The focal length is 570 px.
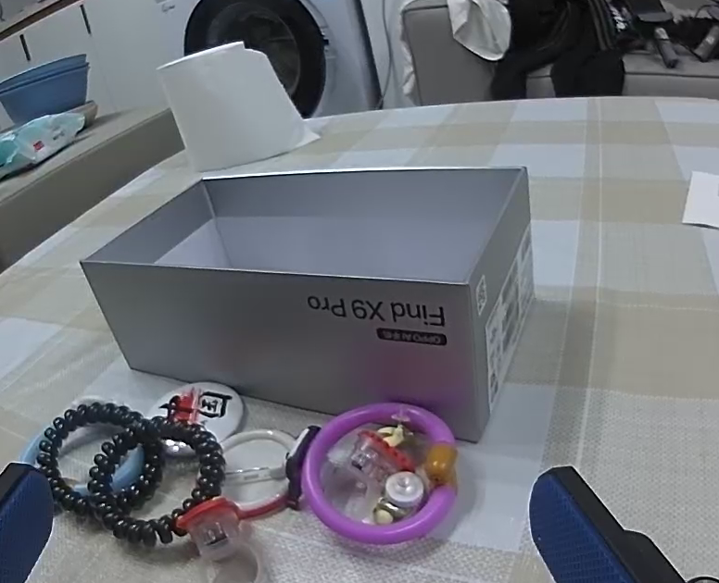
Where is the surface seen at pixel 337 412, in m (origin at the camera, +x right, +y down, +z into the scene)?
(-0.008, 0.047, 0.220)

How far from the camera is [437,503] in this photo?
0.164 m

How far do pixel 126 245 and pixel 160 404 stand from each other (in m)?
0.086

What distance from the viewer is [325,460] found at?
0.178 meters

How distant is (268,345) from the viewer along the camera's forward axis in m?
0.215

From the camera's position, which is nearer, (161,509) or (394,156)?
(161,509)

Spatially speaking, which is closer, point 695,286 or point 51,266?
point 695,286

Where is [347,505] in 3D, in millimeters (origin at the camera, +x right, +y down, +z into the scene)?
(-3, 71, 179)

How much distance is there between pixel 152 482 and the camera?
193 mm

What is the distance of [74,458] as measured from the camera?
21.9 cm

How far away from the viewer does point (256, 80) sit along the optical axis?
1.804 feet

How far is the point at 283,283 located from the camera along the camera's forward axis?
0.636 ft

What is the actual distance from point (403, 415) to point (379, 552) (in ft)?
0.158

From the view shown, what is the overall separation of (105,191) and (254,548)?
1.847 ft

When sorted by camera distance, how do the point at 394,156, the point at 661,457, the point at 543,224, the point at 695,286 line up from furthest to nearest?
the point at 394,156
the point at 543,224
the point at 695,286
the point at 661,457

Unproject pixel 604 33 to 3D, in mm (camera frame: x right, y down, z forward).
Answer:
(583, -594, 1146)

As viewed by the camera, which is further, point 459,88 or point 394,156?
point 459,88

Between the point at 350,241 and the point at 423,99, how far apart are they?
3.432 ft

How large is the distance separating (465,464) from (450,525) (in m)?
0.026

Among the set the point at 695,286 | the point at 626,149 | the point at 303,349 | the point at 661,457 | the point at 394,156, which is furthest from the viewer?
the point at 394,156

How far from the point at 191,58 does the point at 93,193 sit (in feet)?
0.684

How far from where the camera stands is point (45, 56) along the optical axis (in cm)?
182.4

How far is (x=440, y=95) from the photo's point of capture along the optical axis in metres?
1.214
